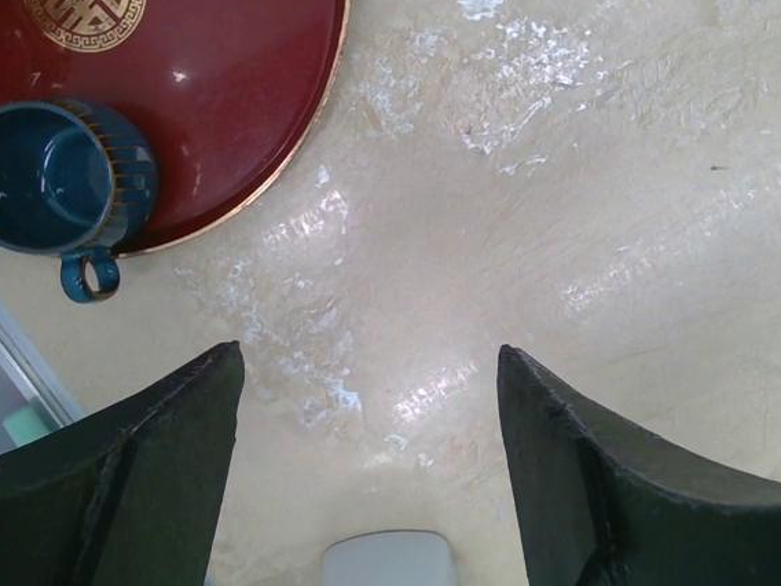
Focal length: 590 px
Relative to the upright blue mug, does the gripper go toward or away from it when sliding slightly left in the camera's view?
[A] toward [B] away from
A
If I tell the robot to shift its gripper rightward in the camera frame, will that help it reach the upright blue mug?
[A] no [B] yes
A
